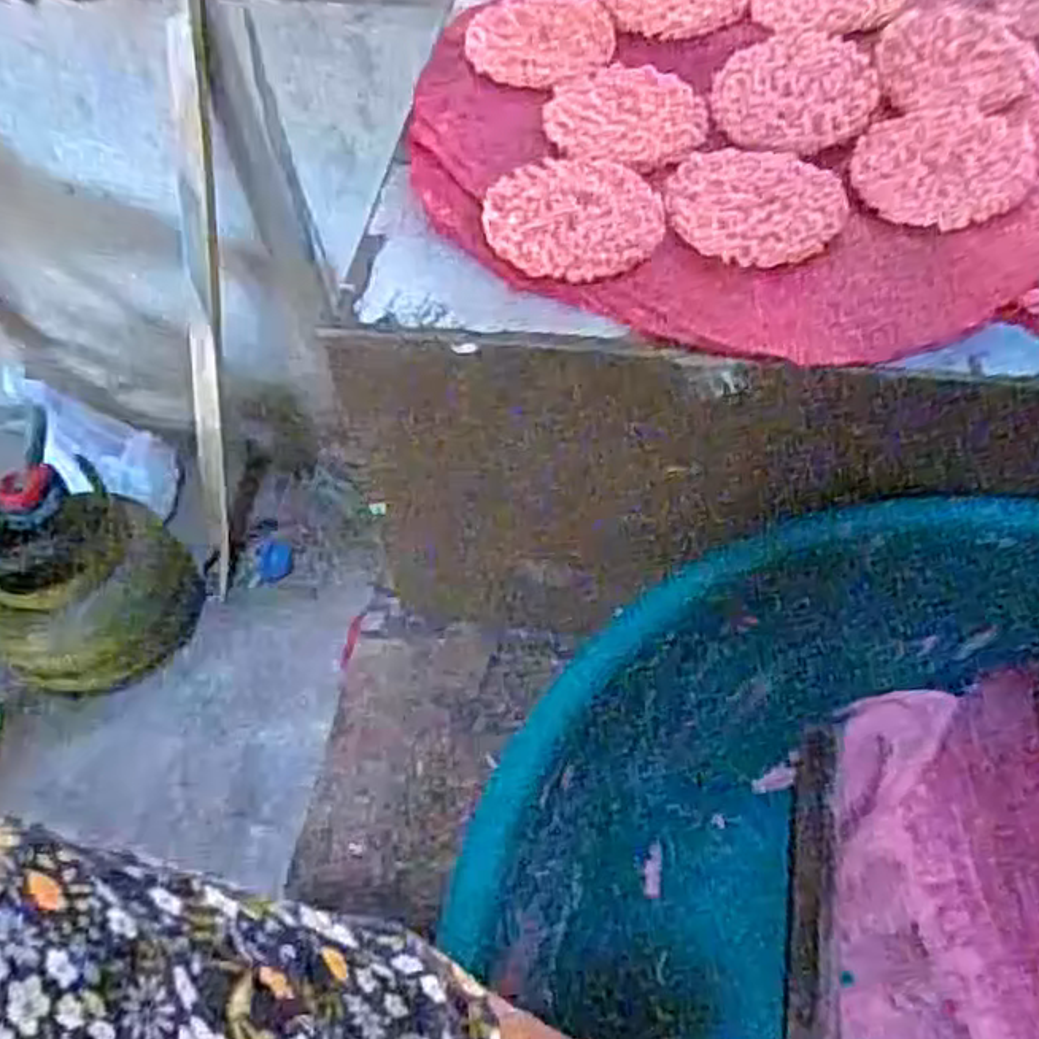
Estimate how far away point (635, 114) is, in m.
0.513
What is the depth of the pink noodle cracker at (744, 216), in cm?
47.3
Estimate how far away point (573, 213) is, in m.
0.463
